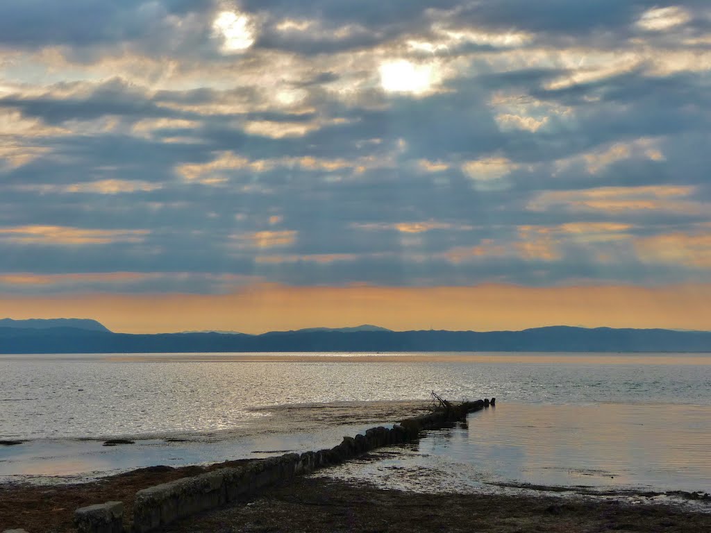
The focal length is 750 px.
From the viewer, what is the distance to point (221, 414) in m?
62.7

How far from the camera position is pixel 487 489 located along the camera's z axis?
23.4 meters

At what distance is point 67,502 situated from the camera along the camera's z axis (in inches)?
848

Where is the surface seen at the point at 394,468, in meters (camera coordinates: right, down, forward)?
(1.45, 7.59, 28.31)

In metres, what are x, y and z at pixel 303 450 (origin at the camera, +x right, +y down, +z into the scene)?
(-2.52, 8.83, 36.16)

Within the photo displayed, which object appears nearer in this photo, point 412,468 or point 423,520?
point 423,520

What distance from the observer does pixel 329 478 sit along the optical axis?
25.3 metres

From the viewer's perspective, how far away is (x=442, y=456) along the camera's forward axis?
3250cm

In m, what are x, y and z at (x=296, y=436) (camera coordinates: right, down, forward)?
(-3.36, 9.77, 43.12)

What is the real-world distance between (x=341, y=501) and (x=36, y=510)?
27.3ft

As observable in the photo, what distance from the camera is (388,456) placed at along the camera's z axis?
32094mm

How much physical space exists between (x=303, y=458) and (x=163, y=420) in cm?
3319

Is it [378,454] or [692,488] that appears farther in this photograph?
[378,454]

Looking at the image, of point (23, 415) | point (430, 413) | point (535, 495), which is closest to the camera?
point (535, 495)

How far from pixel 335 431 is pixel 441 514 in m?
27.2

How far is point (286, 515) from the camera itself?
18953 mm

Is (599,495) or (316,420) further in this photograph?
(316,420)

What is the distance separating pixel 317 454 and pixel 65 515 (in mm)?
10650

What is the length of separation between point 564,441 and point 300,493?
2012 centimetres

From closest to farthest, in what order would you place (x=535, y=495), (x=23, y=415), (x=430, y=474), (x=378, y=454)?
(x=535, y=495) → (x=430, y=474) → (x=378, y=454) → (x=23, y=415)

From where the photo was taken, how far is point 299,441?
1604 inches

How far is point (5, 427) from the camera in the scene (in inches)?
2066

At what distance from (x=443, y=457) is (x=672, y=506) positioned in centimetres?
1256
